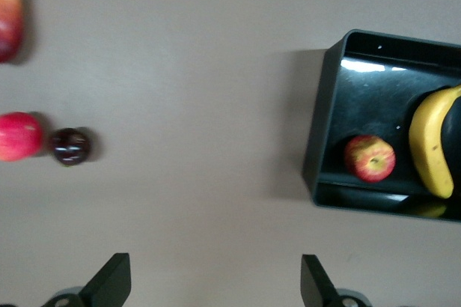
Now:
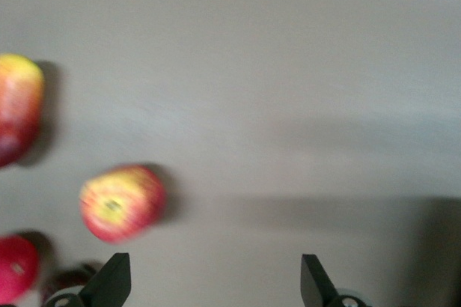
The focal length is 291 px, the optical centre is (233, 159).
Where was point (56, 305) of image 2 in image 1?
on the gripper
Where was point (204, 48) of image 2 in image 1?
out of view
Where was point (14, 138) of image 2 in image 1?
[6, 40]
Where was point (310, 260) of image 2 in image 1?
on the gripper
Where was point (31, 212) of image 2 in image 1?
[27, 101]
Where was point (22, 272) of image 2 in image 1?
[30, 134]
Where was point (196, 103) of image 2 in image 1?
[133, 9]
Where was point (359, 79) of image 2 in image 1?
out of view
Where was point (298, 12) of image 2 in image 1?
out of view
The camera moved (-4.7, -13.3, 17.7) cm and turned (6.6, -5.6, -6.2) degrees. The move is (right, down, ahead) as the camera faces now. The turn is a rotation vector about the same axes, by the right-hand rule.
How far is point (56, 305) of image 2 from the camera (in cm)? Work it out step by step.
In image 1: it moves with the camera, so can't triangulate
Depth by eye ~ 10.2 cm
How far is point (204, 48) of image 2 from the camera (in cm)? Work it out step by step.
In image 1: out of view, so can't triangulate
Depth by eye ~ 29.5 cm
